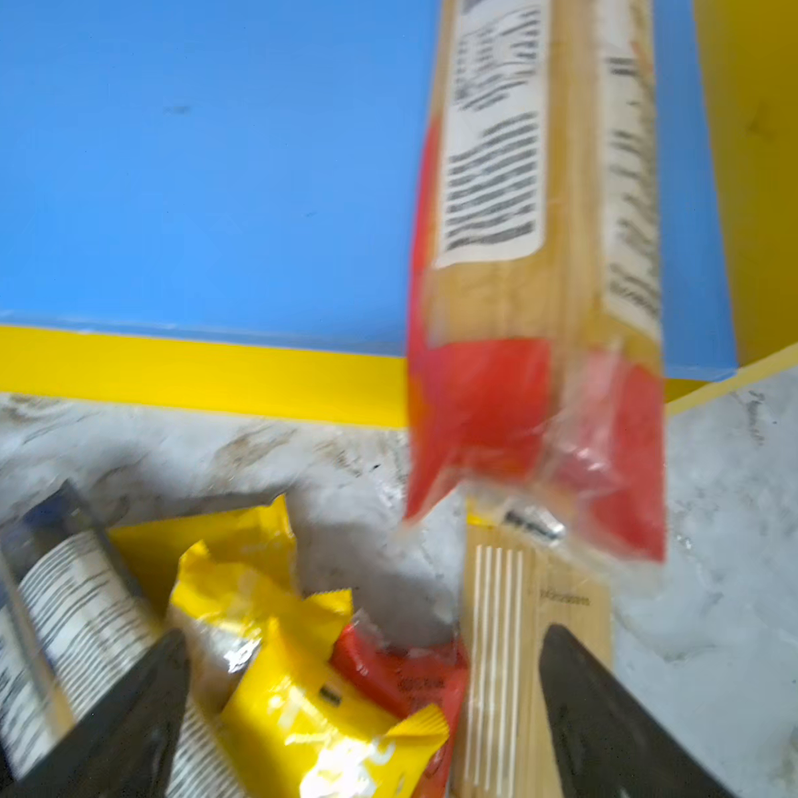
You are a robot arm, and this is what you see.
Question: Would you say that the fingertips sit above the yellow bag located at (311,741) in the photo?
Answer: yes

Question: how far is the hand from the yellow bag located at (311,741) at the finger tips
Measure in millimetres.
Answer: around 122 mm

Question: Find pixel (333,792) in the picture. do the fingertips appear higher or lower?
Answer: higher

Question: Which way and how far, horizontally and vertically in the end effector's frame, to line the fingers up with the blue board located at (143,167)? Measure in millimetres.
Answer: left: 89 mm; up: 83 mm

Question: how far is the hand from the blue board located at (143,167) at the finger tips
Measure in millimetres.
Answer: around 188 mm

